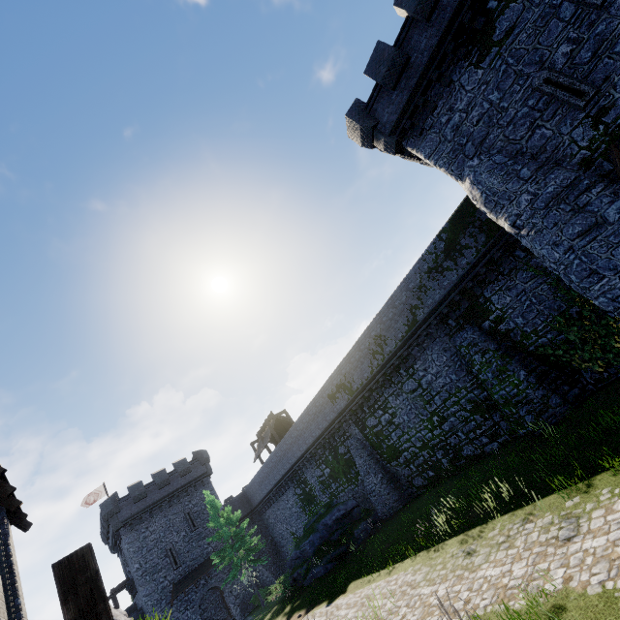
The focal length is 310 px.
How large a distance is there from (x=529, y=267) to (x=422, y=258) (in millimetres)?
5212

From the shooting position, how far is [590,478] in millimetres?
8219

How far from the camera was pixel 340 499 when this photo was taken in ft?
92.7

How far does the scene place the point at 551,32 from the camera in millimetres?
10812

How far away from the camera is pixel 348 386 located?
79.7 feet

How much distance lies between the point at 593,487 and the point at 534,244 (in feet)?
27.3

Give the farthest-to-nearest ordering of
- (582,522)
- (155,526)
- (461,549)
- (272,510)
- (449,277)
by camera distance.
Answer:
(272,510) > (155,526) > (449,277) > (461,549) > (582,522)

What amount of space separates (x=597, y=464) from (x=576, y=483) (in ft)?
2.61

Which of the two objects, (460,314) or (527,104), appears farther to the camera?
(460,314)

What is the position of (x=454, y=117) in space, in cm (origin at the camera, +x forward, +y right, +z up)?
(1339, 626, 831)

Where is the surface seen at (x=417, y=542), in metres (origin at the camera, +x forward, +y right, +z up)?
(14.05, 4.85, -10.51)

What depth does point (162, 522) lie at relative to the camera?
33.8m

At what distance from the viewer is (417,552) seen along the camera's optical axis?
1249 cm

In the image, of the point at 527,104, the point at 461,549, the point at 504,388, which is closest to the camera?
the point at 461,549

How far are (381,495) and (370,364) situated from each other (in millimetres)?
9601

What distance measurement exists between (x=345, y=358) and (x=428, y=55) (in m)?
18.3

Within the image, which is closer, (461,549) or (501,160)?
(461,549)

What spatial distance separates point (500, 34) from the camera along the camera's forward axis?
38.7 feet

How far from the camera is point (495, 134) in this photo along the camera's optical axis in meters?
12.5

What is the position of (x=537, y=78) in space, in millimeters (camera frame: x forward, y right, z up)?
(11211, 8216, 8356)

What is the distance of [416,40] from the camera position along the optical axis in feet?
44.2

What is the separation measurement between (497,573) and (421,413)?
1328cm

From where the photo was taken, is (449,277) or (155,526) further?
(155,526)
